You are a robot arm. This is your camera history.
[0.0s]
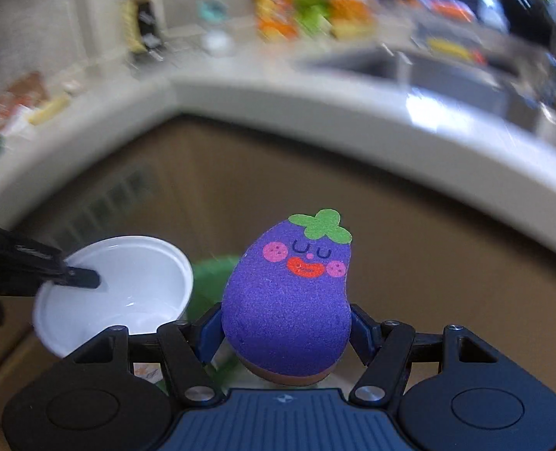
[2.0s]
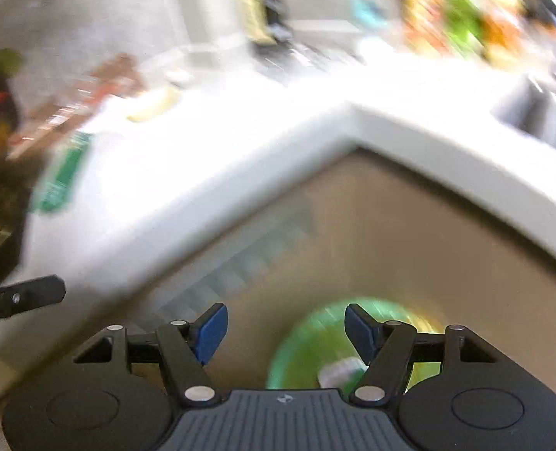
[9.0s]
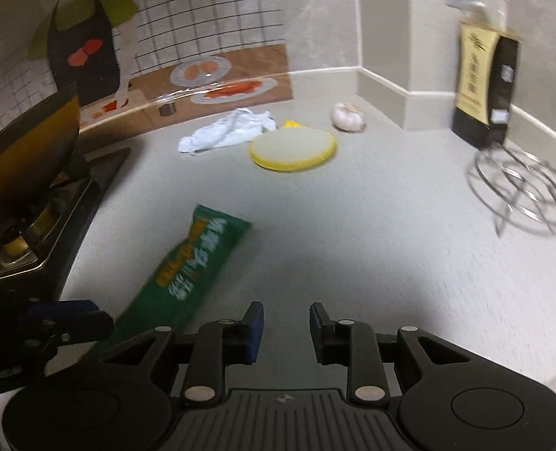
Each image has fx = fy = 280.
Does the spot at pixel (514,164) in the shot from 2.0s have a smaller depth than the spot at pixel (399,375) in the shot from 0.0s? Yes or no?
No

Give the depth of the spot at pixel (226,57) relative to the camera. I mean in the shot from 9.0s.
47.9 cm

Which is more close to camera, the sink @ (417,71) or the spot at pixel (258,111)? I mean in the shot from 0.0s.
The spot at pixel (258,111)

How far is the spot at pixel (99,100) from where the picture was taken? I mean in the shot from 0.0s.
40.7 cm

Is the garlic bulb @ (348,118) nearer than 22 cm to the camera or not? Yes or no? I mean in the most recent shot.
No

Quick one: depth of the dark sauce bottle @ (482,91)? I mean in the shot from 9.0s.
28.9 cm

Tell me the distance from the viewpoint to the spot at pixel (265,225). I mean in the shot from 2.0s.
36.7 cm

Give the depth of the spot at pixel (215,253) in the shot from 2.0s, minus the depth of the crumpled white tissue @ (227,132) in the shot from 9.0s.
-8.1 cm

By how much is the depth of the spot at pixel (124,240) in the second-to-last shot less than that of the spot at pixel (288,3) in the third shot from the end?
32.2 cm

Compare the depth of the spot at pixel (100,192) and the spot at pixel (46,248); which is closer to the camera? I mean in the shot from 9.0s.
The spot at pixel (46,248)

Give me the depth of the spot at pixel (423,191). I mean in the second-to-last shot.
31.9 cm

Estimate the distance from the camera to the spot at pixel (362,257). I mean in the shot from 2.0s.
38.8 cm

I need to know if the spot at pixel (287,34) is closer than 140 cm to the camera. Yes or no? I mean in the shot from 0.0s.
Yes

